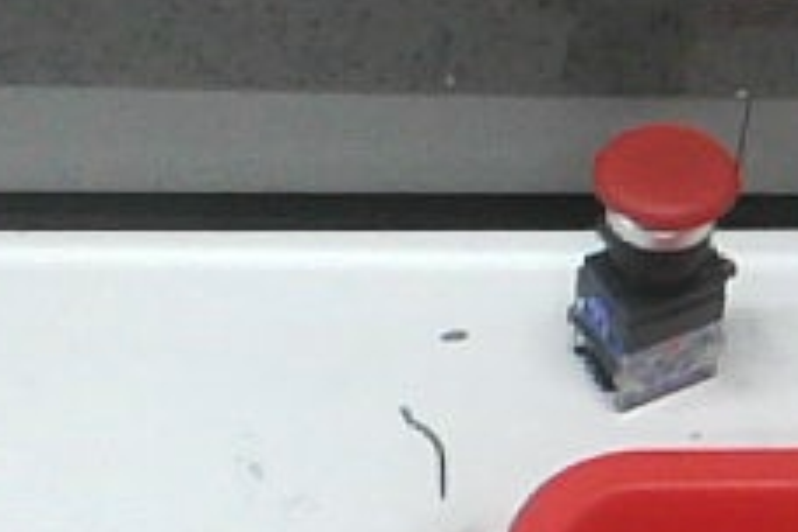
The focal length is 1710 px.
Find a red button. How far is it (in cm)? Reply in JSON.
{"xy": [663, 176], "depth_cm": 44.2}
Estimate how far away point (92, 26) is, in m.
0.47
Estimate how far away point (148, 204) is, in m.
0.54
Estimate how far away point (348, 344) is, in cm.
49.8
